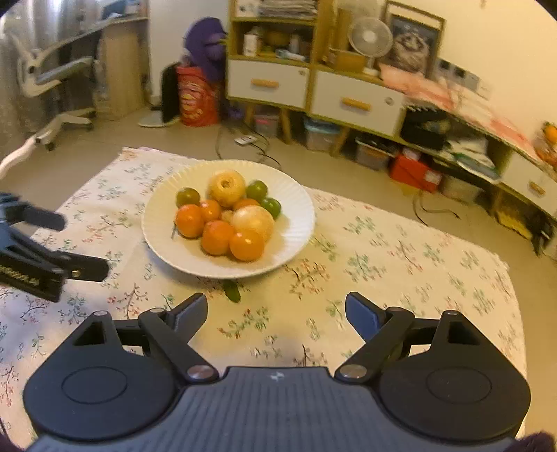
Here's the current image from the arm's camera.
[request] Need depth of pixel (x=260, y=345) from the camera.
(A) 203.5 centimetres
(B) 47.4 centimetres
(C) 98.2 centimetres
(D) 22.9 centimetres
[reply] D
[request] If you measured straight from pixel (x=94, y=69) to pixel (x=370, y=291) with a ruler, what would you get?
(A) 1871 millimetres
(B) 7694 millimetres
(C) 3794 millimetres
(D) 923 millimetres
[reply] A
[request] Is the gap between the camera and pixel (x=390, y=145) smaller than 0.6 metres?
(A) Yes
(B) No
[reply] B
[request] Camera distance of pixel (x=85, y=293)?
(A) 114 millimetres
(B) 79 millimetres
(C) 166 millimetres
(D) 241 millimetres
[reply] D
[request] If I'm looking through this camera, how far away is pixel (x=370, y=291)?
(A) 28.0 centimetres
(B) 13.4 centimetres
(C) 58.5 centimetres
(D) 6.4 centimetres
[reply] A
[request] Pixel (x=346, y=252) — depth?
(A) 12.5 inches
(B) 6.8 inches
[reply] A
